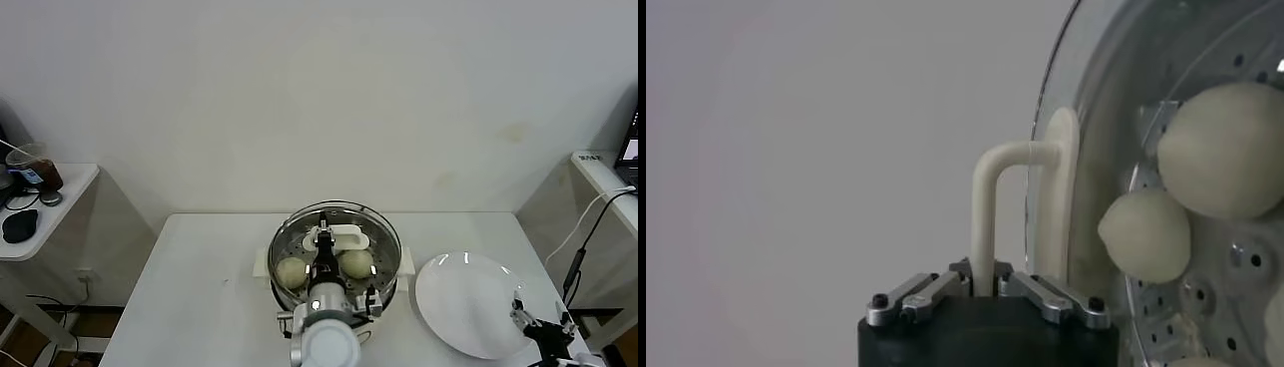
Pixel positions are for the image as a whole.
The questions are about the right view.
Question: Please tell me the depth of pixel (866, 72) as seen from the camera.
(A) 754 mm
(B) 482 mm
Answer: (B)

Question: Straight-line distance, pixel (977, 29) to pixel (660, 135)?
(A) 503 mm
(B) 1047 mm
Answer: (A)

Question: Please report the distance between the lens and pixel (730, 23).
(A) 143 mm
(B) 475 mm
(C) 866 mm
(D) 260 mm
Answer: (B)

